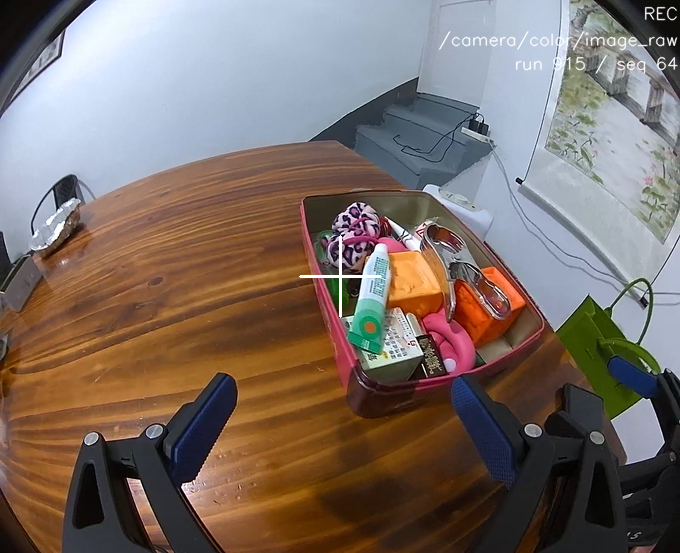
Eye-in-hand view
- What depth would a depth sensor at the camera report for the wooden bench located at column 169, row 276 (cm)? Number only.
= 27.2
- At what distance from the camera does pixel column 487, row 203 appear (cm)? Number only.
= 119.2
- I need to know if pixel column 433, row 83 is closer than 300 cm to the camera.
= yes
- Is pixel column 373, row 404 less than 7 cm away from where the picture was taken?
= no
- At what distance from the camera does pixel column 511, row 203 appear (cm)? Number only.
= 102.8
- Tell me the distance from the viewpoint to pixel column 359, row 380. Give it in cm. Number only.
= 15.2
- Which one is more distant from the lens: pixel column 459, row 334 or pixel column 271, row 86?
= pixel column 271, row 86
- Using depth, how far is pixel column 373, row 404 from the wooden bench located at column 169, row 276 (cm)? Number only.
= 27.8
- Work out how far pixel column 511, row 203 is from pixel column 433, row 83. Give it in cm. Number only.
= 112.8
